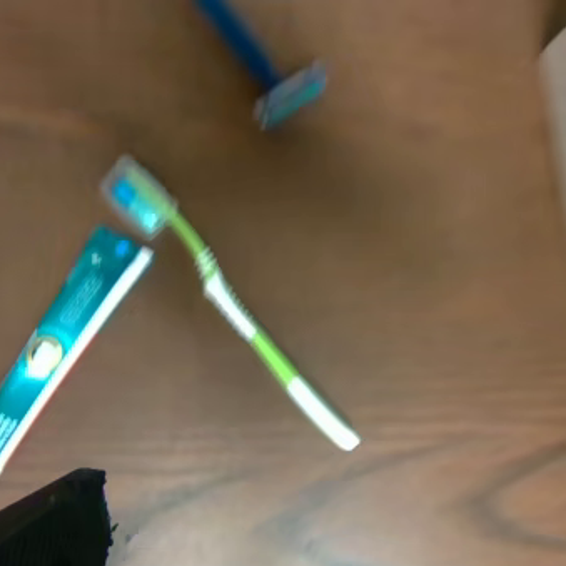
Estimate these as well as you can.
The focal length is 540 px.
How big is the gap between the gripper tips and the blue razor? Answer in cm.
25.7
